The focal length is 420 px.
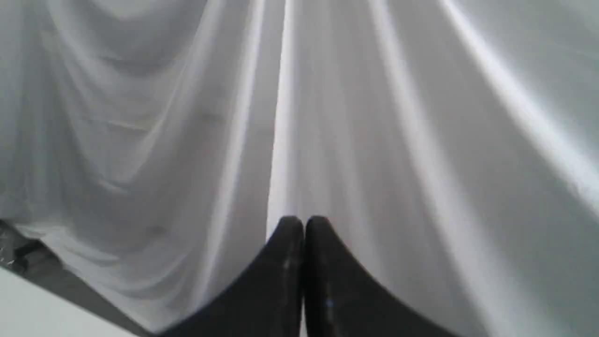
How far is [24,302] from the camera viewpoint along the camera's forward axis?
0.743 meters
